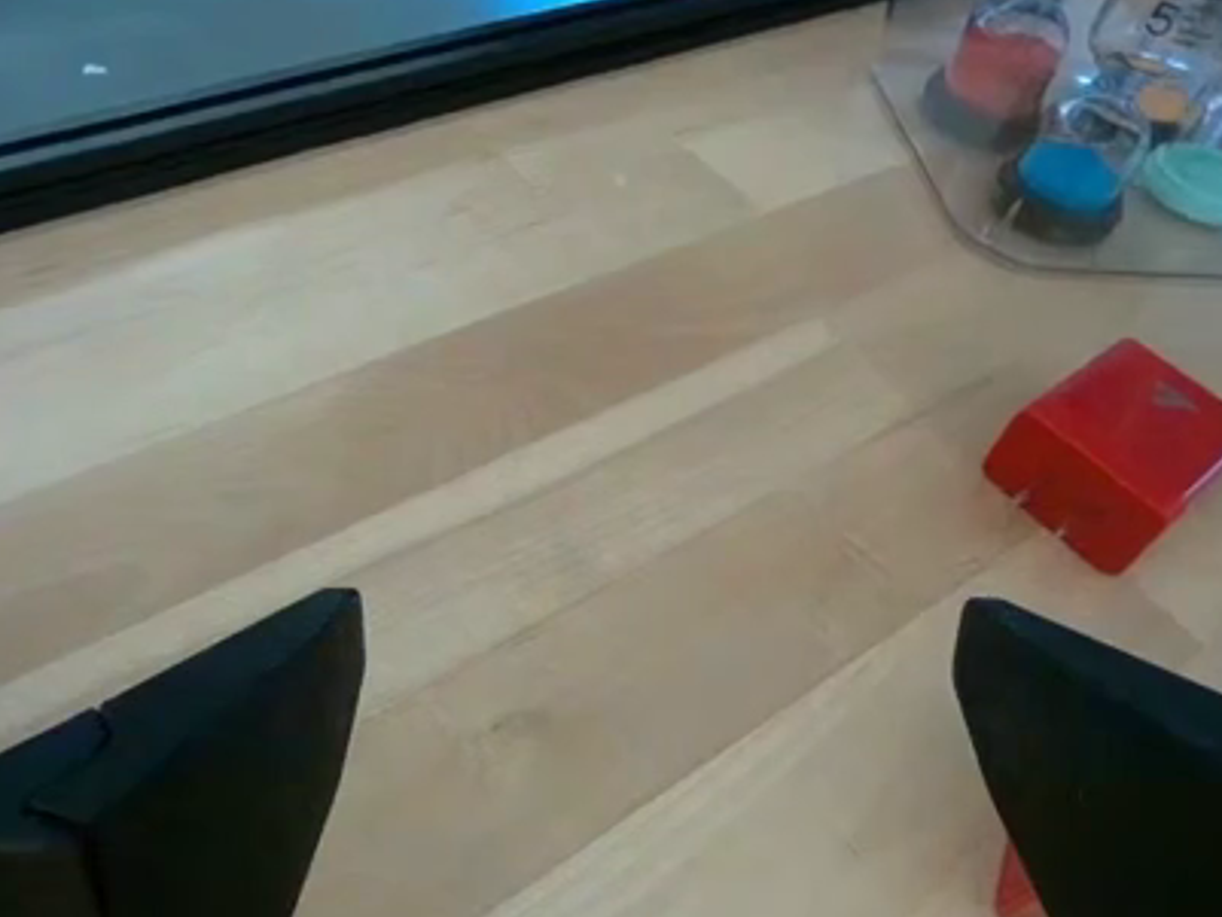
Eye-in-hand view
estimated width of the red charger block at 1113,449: 4 centimeters.
